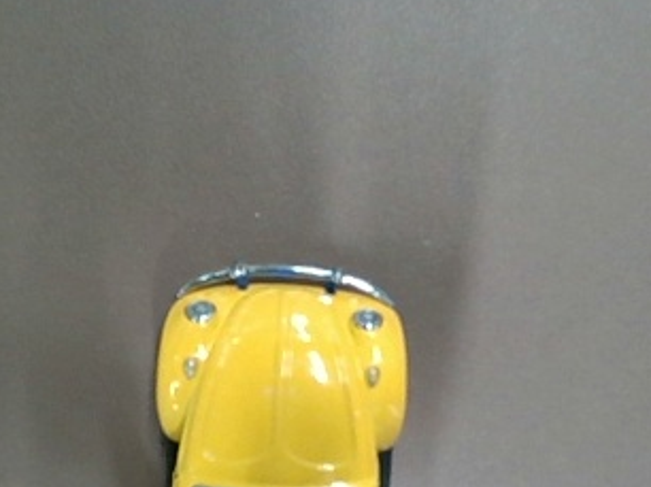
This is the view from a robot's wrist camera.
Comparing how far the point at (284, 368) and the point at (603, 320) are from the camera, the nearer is the point at (284, 368).
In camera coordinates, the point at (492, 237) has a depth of 16.6 cm.
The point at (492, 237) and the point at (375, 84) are 3.8 cm apart.
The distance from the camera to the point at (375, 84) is 16.2 cm.
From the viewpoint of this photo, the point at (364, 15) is 16.1 cm away.
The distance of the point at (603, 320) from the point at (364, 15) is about 7.8 cm.
